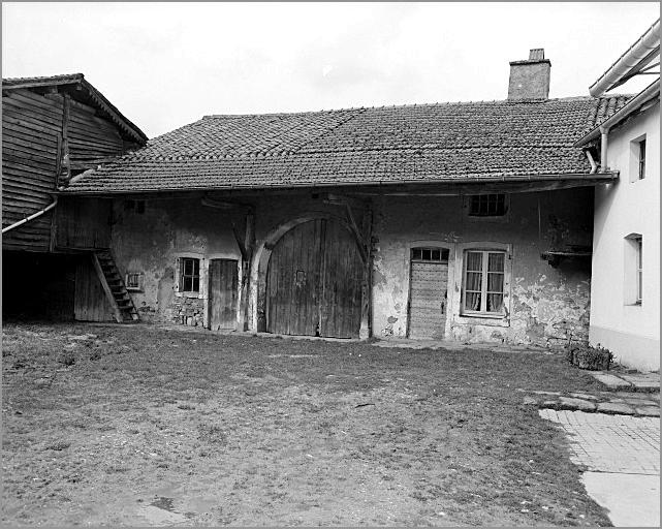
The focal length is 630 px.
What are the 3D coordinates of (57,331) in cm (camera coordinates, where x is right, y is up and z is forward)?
(-572, -139, 1309)

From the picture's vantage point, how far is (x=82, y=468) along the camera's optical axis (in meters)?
5.07

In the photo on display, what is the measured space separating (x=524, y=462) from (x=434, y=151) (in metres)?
9.00

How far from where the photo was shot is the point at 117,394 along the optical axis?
7.73 metres

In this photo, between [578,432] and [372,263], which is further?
[372,263]

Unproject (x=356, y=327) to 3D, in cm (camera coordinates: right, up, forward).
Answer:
(57, -138, 1384)

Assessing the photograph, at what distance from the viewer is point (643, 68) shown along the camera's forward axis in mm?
9266

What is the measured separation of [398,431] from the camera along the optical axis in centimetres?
632

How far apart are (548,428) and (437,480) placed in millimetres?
2008

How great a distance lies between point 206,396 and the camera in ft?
25.4

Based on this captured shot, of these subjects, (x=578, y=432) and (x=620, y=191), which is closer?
(x=578, y=432)

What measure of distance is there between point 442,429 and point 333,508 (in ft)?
7.54

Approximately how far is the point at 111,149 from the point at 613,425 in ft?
45.3

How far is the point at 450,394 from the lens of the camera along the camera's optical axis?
792 centimetres

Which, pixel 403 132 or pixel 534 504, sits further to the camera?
pixel 403 132

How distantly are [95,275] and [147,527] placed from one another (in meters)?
12.8

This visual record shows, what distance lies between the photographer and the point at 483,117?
15.4 meters

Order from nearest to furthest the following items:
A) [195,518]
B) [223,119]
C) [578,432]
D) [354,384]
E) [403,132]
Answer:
[195,518], [578,432], [354,384], [403,132], [223,119]

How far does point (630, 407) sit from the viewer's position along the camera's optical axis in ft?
23.7

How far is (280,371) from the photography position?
956cm

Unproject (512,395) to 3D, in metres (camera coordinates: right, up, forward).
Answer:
(2.27, -1.63, 7.81)

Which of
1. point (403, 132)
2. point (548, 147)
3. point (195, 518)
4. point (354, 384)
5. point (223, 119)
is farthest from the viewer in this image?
point (223, 119)

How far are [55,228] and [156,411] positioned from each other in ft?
29.5
